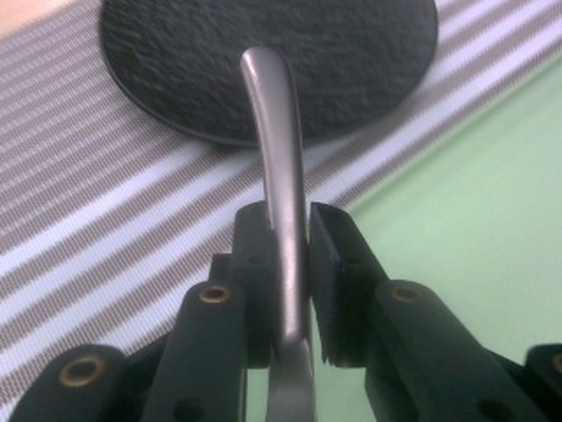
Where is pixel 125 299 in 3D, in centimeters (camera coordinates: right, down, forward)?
(-7.5, 4.3, 17.8)

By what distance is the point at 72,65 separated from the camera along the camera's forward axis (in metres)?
0.236

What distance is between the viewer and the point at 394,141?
225 millimetres

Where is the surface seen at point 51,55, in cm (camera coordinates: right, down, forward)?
(-15.2, -10.3, 23.9)

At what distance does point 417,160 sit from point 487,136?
0.051 m

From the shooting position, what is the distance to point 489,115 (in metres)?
0.231

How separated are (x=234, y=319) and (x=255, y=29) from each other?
220mm

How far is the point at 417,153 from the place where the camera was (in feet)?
0.681

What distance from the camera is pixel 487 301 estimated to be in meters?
0.188

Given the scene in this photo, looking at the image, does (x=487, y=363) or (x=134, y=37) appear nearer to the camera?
(x=487, y=363)

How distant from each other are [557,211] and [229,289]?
20.7cm

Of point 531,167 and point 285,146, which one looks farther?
point 531,167

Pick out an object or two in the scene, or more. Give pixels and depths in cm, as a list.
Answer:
- metal handle [280, 176]: 10.1 cm

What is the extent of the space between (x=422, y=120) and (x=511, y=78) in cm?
7.0

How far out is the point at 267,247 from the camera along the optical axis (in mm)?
88

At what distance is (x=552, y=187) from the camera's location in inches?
8.52

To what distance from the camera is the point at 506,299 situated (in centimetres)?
18.9

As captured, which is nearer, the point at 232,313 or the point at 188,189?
the point at 232,313
